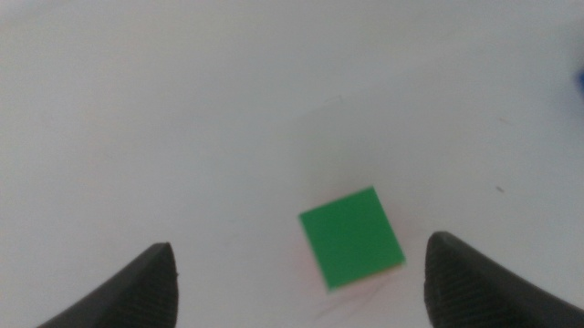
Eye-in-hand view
**How much reach is still needed along the approach axis to get level with the green cube in inches? Return JSON.**
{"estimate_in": 4.2}

**How far should you strafe to line up with the green cube in inches? Return JSON. Count left as positive.**
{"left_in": -1.1}

